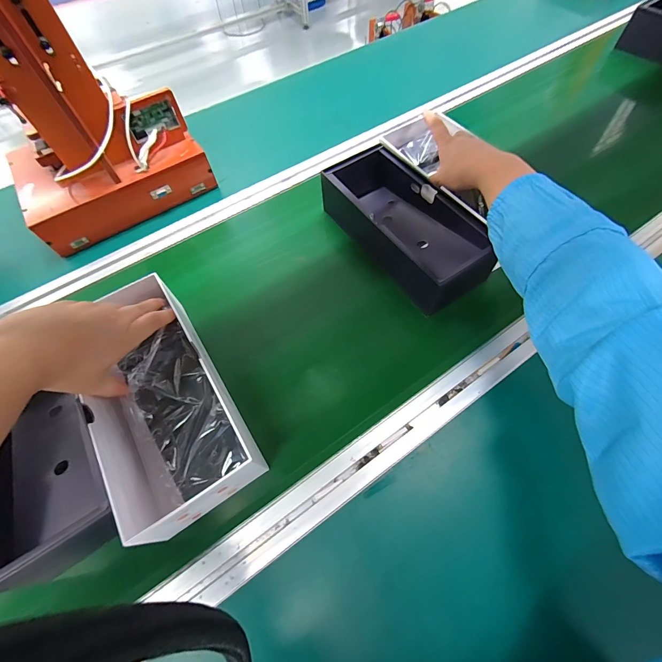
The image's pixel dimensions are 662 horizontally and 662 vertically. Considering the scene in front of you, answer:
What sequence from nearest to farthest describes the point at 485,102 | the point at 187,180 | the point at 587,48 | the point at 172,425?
the point at 172,425 < the point at 187,180 < the point at 587,48 < the point at 485,102

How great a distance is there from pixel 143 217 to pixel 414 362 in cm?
48.9

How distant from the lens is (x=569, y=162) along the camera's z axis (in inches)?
48.23

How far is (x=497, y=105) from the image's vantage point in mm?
1301

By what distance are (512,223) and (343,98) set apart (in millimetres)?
664

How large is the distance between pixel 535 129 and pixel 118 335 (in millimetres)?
1555

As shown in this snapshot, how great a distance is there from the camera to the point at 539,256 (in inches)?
11.97

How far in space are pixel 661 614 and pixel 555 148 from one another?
4.729 ft

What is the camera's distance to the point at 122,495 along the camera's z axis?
29.0 centimetres

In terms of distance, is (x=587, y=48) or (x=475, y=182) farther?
(x=587, y=48)

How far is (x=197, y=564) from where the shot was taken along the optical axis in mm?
313

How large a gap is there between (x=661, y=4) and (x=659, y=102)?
0.233 metres

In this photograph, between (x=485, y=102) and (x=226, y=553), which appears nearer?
(x=226, y=553)

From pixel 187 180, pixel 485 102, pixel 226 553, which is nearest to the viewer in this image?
pixel 226 553

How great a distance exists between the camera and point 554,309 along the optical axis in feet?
0.944

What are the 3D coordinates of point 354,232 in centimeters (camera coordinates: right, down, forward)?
(3.5, -14.8, 49.1)

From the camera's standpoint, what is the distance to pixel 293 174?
585mm

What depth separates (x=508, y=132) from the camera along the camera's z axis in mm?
1346

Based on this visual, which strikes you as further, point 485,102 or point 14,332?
point 485,102

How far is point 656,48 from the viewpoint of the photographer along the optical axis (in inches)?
29.80

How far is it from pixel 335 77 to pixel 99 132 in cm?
54.9

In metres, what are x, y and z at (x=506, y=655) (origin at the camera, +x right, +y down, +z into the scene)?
(0.150, 0.278, 0.280)

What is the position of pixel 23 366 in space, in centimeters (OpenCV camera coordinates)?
(-23.1, 2.6, 24.6)
